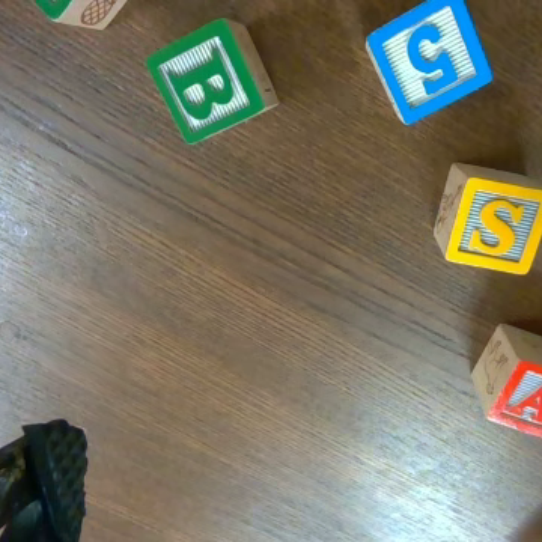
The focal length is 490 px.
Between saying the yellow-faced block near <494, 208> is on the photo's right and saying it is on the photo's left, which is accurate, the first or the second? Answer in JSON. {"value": "the first"}
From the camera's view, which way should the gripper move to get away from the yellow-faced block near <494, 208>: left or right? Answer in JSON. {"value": "left"}
